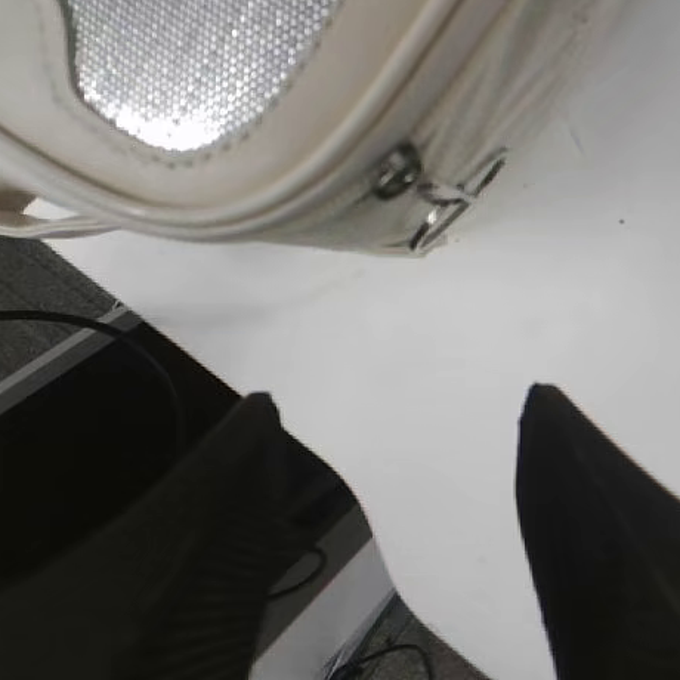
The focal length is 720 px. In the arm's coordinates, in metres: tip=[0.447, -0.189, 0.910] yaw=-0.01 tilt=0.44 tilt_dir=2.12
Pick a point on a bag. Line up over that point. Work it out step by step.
Bag: at (337, 110)
Where the gripper would land: (484, 352)
Gap right in the picture: about -0.008 m
Gap up in the picture: about 0.055 m
Picture right, in the arm's axes = (cos(yaw), sin(yaw)) = (cos(-0.01), sin(-0.01)) = (1.000, -0.010)
Picture up, in the arm's axes = (-sin(yaw), cos(yaw)) = (0.010, 1.000)
Move = gap right * picture right + gap up * picture up = -0.008 * (1.000, -0.010) + 0.055 * (0.010, 1.000) = (-0.007, 0.055) m
Goal = tip + move = (0.447, -0.189) + (-0.007, 0.055) = (0.440, -0.134) m
Length of the move = sqrt((-0.007)^2 + 0.055^2) = 0.055 m
Already lined up (within 0.02 m)? 0.055 >= 0.02, so no
